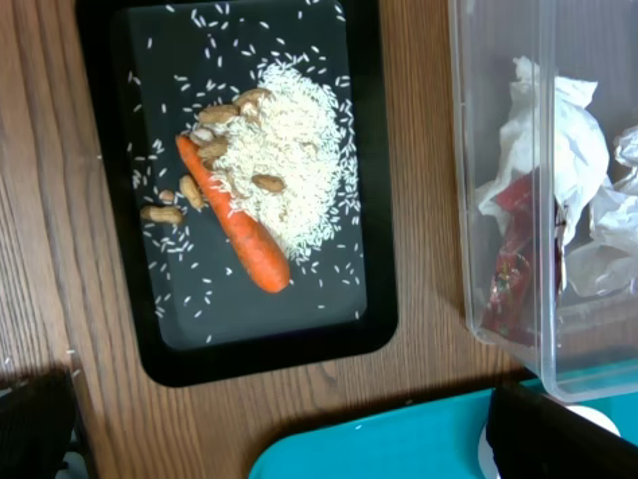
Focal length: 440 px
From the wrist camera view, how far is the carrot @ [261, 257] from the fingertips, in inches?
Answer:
8.6 in
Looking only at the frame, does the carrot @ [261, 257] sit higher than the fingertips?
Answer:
Yes
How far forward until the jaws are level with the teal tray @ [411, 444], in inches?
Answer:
7.9 in
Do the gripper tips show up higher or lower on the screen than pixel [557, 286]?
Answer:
Lower
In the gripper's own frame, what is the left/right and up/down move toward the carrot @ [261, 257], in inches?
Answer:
Left: 0.6 in and down: 2.9 in
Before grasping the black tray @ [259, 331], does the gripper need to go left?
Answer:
Yes
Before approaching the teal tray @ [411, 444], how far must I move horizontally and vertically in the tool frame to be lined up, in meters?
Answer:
Right: 0.116 m and down: 0.262 m
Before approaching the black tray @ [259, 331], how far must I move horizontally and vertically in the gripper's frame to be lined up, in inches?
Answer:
Left: 0.7 in and down: 5.6 in
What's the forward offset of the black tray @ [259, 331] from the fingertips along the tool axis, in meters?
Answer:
0.210 m
